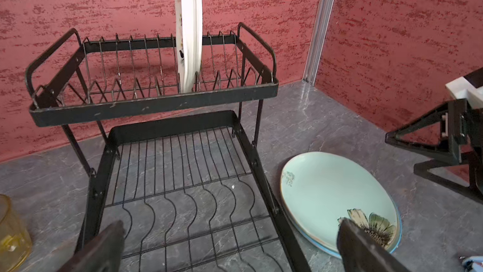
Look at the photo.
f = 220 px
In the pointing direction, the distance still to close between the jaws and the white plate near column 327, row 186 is 26.2cm.
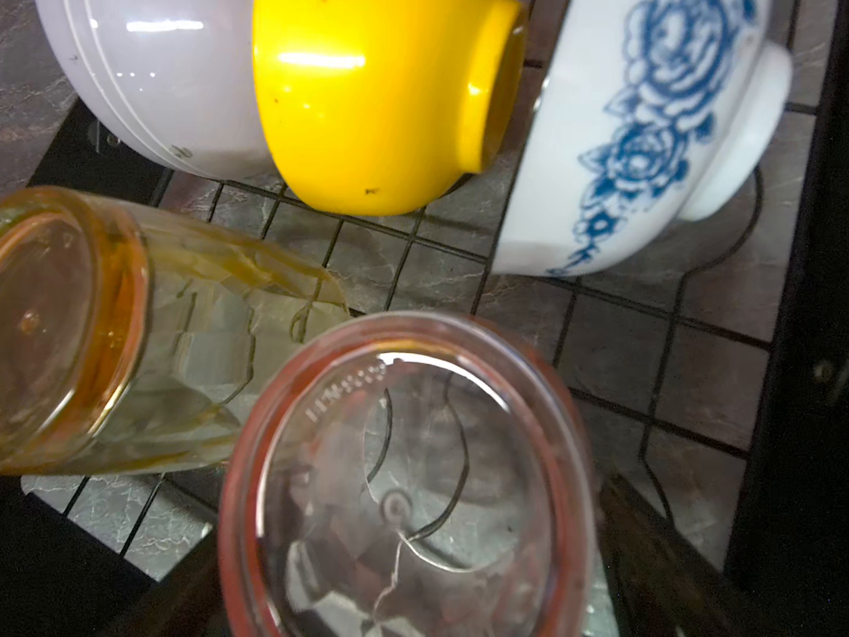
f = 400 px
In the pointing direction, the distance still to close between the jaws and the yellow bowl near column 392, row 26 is 5.5cm.
